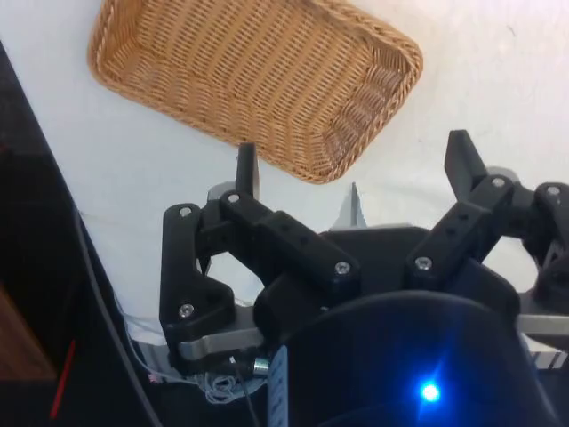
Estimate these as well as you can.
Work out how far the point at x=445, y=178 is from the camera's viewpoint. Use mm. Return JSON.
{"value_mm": 717}

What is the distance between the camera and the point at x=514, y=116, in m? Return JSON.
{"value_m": 0.652}

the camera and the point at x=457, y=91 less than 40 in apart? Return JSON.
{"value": true}

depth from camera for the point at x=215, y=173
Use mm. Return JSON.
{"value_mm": 708}

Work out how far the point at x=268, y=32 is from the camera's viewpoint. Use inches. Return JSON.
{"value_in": 22.0}

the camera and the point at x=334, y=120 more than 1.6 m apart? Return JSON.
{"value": false}

